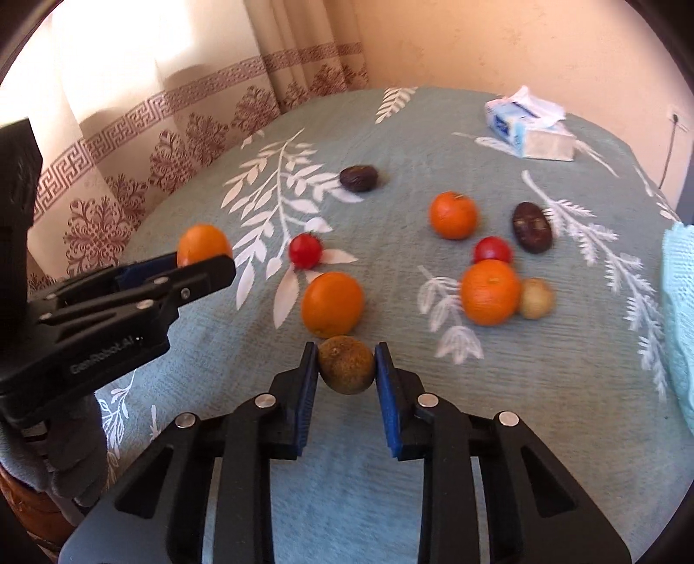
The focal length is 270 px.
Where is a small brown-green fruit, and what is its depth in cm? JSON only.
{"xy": [346, 365], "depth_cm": 10.8}
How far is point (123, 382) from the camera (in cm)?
16.5
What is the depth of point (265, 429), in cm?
6.8
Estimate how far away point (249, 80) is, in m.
0.441
